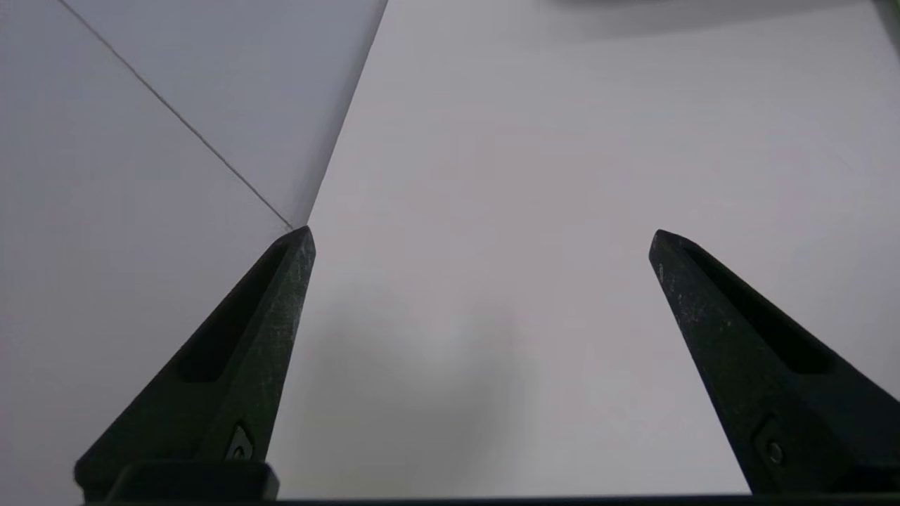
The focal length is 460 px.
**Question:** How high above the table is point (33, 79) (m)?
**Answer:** 0.183

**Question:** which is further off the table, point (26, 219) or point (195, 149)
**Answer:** point (26, 219)

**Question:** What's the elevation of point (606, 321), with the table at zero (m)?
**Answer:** 0.000

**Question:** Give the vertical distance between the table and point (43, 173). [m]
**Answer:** 0.159

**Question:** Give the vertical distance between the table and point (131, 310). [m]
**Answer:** 0.089

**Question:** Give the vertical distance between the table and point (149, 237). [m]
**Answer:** 0.101

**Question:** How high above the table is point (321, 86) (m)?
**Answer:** 0.030

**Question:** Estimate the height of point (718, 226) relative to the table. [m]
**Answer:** 0.000

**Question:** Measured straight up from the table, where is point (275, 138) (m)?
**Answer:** 0.052

